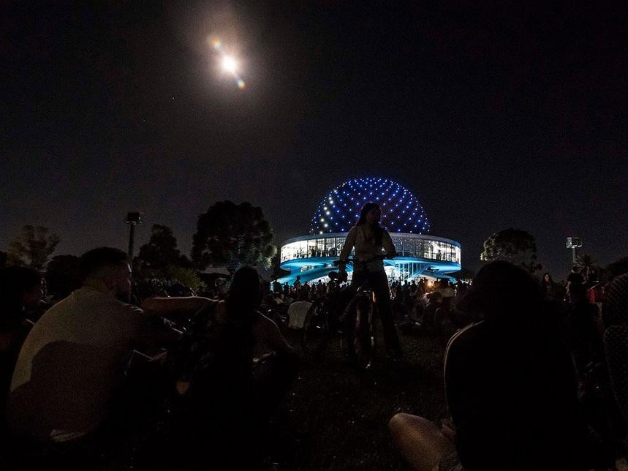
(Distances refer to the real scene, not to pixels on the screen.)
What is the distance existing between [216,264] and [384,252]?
56467 mm

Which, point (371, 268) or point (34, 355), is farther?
point (371, 268)

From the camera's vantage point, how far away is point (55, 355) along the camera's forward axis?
2.34m

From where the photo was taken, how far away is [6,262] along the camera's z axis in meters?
55.6

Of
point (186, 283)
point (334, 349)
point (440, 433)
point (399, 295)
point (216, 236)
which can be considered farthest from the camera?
point (216, 236)

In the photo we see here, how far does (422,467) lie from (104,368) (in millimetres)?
1742

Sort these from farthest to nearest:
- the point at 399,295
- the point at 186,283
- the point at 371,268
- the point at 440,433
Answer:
the point at 186,283
the point at 399,295
the point at 371,268
the point at 440,433

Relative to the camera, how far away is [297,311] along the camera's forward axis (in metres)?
10.4

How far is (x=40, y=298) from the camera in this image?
10.9 ft

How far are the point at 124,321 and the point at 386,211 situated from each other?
76.8m

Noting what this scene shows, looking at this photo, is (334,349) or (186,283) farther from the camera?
(186,283)

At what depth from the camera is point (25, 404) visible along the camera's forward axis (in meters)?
2.41

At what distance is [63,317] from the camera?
7.85ft

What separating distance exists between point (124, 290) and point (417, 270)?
212 ft

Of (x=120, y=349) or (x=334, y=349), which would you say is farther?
(x=334, y=349)

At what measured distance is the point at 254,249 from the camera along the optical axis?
61318 mm

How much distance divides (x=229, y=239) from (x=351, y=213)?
25918mm

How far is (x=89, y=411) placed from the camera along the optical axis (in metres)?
2.48

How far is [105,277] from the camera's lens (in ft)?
8.65

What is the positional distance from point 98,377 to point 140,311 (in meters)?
0.41

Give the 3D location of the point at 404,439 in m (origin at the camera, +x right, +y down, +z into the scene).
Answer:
(0.48, 1.08, 2.37)

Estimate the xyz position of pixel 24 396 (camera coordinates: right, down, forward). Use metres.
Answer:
(-1.54, 0.86, 2.40)

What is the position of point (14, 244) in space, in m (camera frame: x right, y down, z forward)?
(-33.39, 1.03, 50.20)
